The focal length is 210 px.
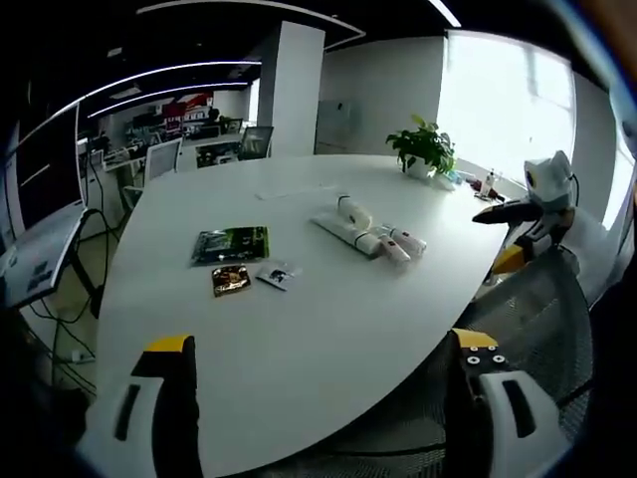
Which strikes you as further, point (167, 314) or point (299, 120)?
point (299, 120)

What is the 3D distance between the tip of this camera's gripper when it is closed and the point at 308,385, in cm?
13.4

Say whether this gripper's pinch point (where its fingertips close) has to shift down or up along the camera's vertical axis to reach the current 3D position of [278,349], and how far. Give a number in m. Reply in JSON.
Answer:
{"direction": "down", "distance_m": 0.086}

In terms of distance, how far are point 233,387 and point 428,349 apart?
25.6 centimetres

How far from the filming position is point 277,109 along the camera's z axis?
8.327ft

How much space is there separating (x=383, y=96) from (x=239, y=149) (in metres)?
2.21

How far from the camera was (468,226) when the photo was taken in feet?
1.94

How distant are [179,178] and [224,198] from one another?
440mm

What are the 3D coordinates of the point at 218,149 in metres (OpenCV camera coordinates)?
(-1.391, -1.195, 2.389)

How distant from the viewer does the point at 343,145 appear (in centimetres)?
337.4

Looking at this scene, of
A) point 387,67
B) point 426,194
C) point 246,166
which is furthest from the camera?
point 387,67

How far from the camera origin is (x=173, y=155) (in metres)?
1.43

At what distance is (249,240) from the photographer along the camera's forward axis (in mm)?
419

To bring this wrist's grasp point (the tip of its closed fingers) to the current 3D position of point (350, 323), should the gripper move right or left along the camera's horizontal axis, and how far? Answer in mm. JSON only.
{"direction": "right", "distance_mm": 43}

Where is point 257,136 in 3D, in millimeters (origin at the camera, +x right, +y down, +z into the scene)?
(-731, -1150, 2088)

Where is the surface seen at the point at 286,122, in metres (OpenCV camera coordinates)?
(-0.531, -1.711, 2.730)

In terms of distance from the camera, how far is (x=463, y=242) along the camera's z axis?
0.50 metres

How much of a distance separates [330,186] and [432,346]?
2.062 feet

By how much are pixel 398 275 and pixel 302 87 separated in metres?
3.19

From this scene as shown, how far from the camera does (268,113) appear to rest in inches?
103.56

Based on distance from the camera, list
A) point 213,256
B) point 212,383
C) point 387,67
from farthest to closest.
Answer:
point 387,67 → point 213,256 → point 212,383

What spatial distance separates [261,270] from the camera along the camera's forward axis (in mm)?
347

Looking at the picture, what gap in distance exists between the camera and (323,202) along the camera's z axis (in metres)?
0.62

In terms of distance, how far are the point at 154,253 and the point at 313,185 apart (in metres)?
0.56

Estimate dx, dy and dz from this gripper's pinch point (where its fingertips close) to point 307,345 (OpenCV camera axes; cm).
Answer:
(-1.6, 8.3, 11.7)

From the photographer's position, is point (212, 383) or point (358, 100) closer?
point (212, 383)

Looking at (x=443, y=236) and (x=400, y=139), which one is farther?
(x=400, y=139)
